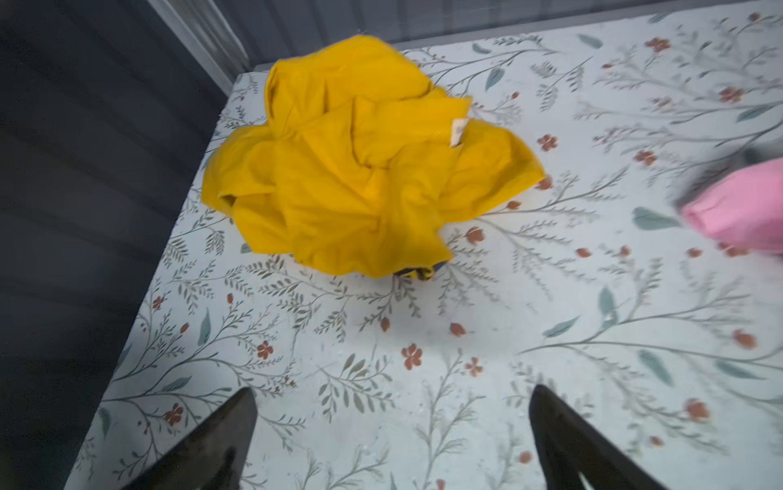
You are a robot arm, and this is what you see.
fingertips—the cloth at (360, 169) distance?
Approximately 0.171 m.
